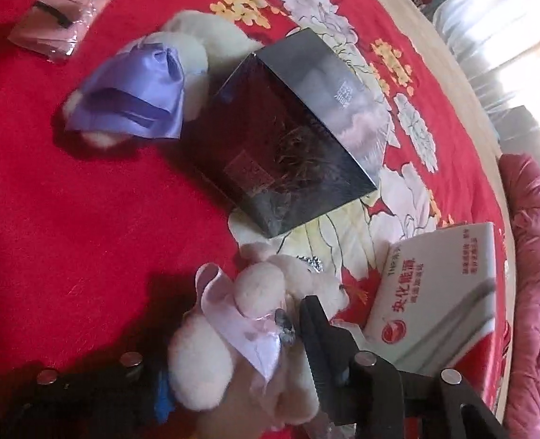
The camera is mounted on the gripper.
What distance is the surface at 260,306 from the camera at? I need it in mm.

Somewhere near 94 mm.

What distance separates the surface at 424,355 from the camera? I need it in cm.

Its depth is about 12.5 cm.

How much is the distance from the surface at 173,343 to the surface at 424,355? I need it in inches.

The distance is about 4.8 in.

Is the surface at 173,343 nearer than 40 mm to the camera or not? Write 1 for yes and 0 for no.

0

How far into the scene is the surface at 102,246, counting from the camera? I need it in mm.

It's 101 mm away.

